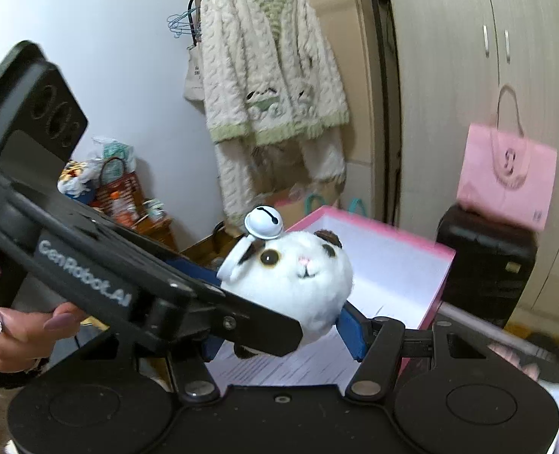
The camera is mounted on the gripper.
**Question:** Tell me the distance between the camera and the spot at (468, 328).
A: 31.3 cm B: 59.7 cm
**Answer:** A: 31.3 cm

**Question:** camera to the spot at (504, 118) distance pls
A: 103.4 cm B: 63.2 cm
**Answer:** B: 63.2 cm

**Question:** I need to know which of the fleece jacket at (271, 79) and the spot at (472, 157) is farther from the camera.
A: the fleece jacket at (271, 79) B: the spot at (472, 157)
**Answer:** A: the fleece jacket at (271, 79)

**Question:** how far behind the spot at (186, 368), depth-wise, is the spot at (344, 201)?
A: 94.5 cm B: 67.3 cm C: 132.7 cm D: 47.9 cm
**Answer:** C: 132.7 cm

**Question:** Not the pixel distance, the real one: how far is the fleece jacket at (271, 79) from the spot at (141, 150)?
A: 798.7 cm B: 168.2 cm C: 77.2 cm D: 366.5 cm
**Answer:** C: 77.2 cm

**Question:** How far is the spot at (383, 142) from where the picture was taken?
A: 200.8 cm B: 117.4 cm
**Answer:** B: 117.4 cm

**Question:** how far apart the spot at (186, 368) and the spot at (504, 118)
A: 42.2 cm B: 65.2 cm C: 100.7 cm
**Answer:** C: 100.7 cm

